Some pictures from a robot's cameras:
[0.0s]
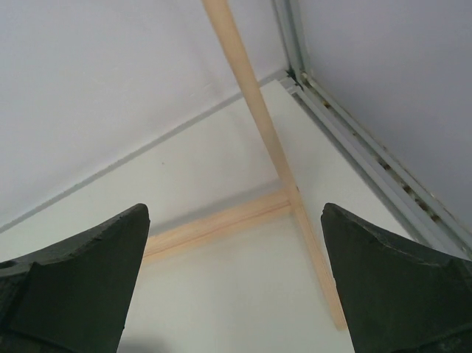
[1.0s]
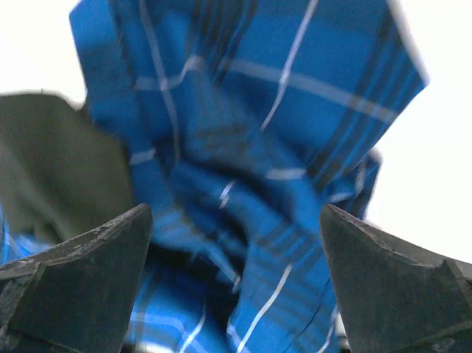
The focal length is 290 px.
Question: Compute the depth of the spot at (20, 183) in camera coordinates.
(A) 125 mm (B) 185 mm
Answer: (B)

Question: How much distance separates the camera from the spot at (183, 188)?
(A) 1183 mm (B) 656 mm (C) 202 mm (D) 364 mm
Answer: (C)

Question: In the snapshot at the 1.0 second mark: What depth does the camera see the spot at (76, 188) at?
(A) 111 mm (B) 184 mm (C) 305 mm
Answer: (B)

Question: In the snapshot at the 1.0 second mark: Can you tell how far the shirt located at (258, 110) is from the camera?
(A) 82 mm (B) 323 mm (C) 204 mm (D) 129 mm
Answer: (C)

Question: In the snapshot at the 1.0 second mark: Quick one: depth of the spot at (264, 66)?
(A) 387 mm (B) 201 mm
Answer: (B)

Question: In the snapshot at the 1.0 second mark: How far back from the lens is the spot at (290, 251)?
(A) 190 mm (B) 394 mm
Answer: (A)

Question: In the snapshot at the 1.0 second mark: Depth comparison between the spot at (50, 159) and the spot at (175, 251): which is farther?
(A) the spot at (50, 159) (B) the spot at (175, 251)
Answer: (B)

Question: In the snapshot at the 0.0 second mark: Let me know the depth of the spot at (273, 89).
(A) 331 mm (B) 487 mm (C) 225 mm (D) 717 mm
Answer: (B)

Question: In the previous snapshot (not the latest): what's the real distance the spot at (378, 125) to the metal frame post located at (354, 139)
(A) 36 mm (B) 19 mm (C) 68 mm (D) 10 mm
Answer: (A)

